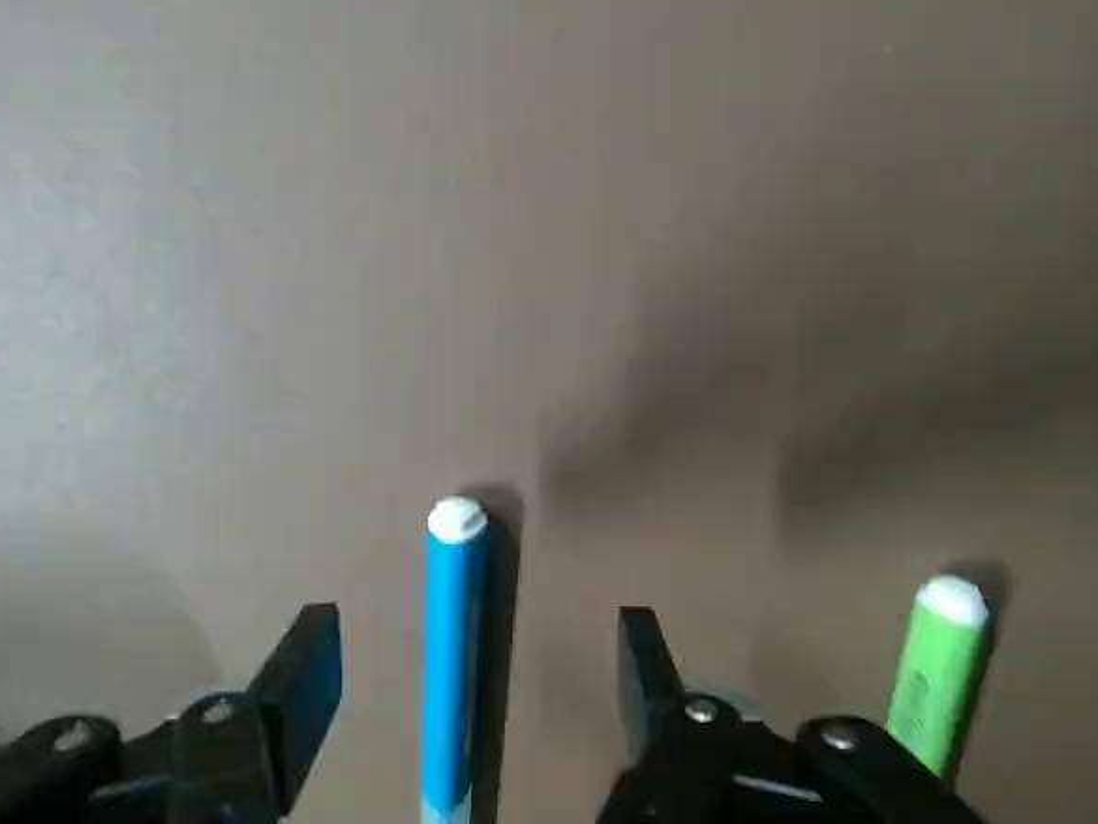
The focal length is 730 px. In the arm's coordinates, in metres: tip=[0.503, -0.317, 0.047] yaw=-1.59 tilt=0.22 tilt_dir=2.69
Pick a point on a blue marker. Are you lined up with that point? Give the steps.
Blue marker: pixel (458, 518)
Where the gripper would land: (504, 536)
Offset right in the picture ≈ -0.010 m
Offset up in the picture ≈ 0.008 m
Picture right, in the arm's axes = (cos(yaw), sin(yaw)) = (cos(-1.59), sin(-1.59)) = (-0.019, -1.000)
Picture up, in the arm's axes = (-sin(yaw), cos(yaw)) = (1.000, -0.019)
Move = offset right · picture right + offset up · picture up = -0.010 · (-0.019, -1.000) + 0.008 · (1.000, -0.019) = (0.008, 0.010) m
New position = tip + move = (0.503, -0.317) + (0.008, 0.010) = (0.511, -0.307) m
Distance to move = √(0.008² + 0.010²) = 0.013 m
Lined up (within 0.02 m)? 0.013 < 0.02, so yes
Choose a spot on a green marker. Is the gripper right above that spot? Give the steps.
Green marker: pixel (946, 625)
Where the gripper would land: (504, 536)
Offset right in the picture ≈ 0.112 m
Offset up in the picture ≈ -0.017 m
Picture right, in the arm's axes = (cos(yaw), sin(yaw)) = (cos(-1.59), sin(-1.59)) = (-0.019, -1.000)
Picture up, in the arm's axes = (-sin(yaw), cos(yaw)) = (1.000, -0.019)
Move = offset right · picture right + offset up · picture up = 0.112 · (-0.019, -1.000) + (-0.017) · (1.000, -0.019) = (-0.019, -0.112) m
New position = tip + move = (0.503, -0.317) + (-0.019, -0.112) = (0.484, -0.429) m
Distance to move = √((-0.019)² + (-0.112)²) = 0.114 m
Lined up (within 0.02 m)? 0.114 ≥ 0.02, so no
